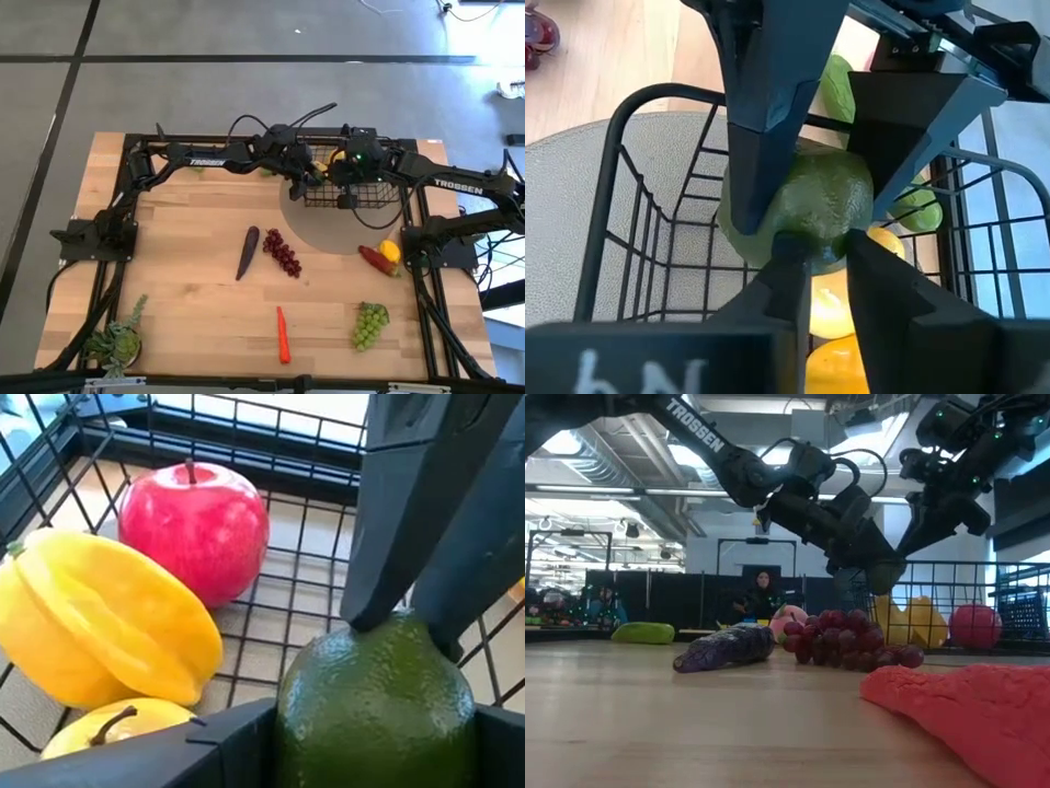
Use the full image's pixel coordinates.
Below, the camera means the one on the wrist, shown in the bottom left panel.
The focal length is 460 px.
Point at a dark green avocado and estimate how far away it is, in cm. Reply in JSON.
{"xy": [368, 725], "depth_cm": 8.8}
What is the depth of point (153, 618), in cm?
19.1
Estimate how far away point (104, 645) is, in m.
0.176
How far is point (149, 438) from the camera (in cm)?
35.4
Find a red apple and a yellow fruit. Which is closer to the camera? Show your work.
Red apple: at (193, 519), depth ~ 22.6 cm
Yellow fruit: at (101, 617), depth ~ 17.8 cm
Compare the depths: 17.8 < 22.6
Answer: yellow fruit
